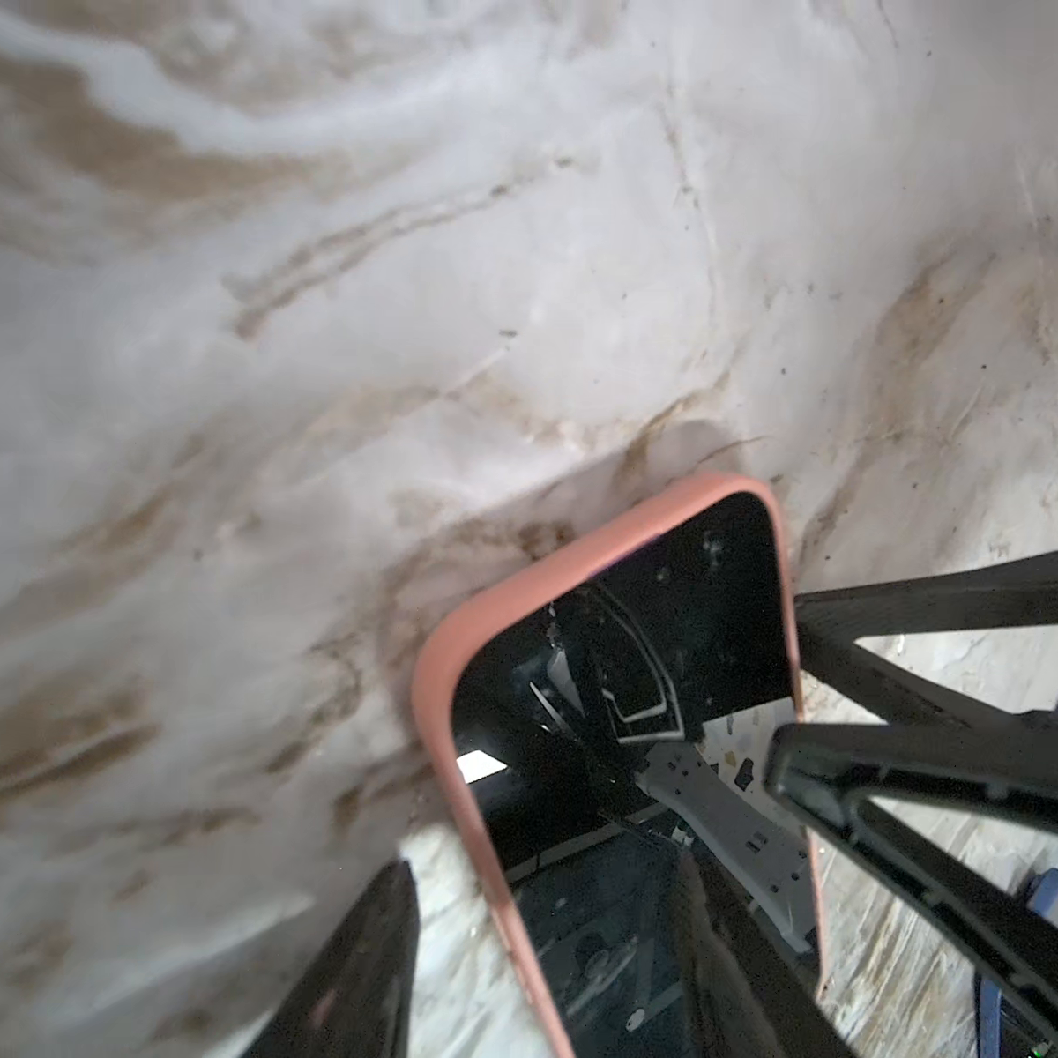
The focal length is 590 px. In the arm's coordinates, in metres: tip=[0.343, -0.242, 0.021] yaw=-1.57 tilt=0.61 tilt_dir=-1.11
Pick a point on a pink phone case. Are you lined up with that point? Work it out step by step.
Pink phone case: at (657, 516)
Spot straight below the gripper: (520, 881)
Gap right in the picture ≈ 0.026 m
Gap up in the picture ≈ 0.055 m
Picture right, in the arm's axes = (cos(yaw), sin(yaw)) = (cos(-1.57), sin(-1.57)) = (0.001, -1.000)
Picture up, in the arm's axes = (-sin(yaw), cos(yaw)) = (1.000, 0.001)
Move = gap right × picture right + gap up × picture up = 0.026 × (0.001, -1.000) + 0.055 × (1.000, 0.001) = (0.055, -0.026) m
Target = tip + move = (0.343, -0.242) + (0.055, -0.026) = (0.398, -0.268) m
Length of the move = √(0.055² + (-0.026)²) = 0.061 m
Lined up (within 0.02 m)? 0.061 ≥ 0.02, so no
